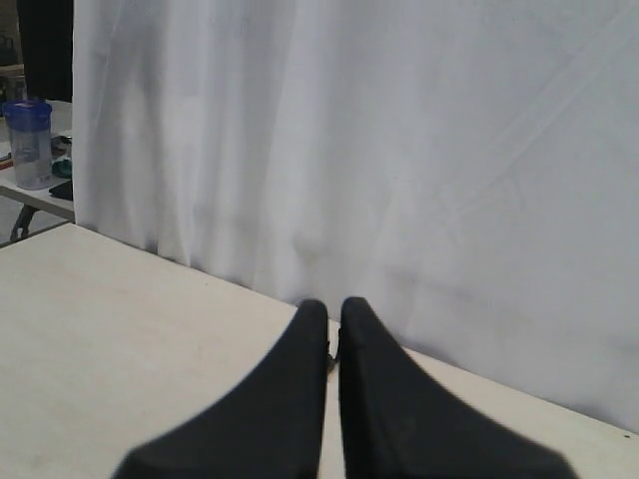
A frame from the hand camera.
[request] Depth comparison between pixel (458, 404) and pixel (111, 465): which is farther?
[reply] Pixel (111, 465).
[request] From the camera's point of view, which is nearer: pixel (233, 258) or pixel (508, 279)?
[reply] Pixel (508, 279).
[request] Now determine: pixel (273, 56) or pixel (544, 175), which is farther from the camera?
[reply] Pixel (273, 56).
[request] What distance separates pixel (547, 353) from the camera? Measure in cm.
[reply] 65.5 cm.
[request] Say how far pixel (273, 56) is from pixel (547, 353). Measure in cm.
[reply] 54.1 cm.
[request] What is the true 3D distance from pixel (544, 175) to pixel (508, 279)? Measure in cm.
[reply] 14.5 cm.
